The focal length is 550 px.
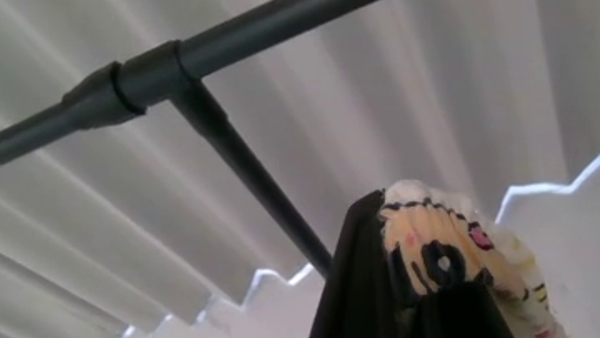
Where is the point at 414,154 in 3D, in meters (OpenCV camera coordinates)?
(0.287, -0.036, 1.342)

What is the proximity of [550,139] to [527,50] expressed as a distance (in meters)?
0.289

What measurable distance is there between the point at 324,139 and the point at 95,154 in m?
0.515

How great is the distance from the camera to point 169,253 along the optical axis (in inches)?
57.72

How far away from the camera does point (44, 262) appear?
1469 mm

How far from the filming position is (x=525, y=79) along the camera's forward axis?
3.826 feet

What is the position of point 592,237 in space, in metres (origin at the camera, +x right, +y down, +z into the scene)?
(0.737, 0.170, 1.293)

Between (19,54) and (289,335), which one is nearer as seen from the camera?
(19,54)

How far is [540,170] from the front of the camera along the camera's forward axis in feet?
4.553

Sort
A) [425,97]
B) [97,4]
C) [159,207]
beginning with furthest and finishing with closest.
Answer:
[159,207], [425,97], [97,4]

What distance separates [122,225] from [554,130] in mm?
1099

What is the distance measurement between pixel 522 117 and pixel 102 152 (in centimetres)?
96.8

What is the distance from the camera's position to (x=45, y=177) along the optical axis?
1.275 meters

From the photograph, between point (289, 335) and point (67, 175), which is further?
point (289, 335)

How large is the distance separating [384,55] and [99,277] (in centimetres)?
99.4

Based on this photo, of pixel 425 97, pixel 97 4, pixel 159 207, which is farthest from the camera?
pixel 159 207

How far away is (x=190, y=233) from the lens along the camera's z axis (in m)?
1.479

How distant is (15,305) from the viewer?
1606 mm

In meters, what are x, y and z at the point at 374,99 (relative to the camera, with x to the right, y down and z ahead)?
(0.167, -0.152, 1.207)

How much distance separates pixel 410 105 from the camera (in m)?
1.233

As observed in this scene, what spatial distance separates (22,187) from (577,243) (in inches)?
52.54

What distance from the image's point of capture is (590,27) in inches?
42.14

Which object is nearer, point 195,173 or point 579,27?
point 579,27
